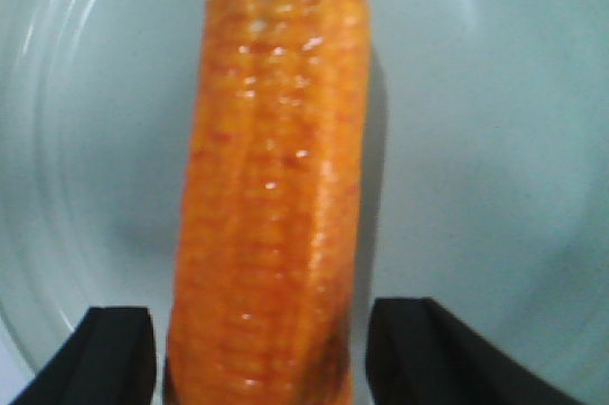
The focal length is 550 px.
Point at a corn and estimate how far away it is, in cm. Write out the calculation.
Location: (269, 218)
Edge pixels: (181, 202), (359, 212)
Span in the image = sqrt((359 - 181)^2 + (212 - 202)^2) = 178 px
Physical span: about 4.0 cm
Distance = focal length * physical span / span in the image = 550 * 4.0 / 178 = 12.4 cm
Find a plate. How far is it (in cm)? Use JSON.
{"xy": [62, 162], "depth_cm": 17.1}
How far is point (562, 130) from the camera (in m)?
0.131
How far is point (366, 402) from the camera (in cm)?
14.9
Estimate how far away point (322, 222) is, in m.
0.115
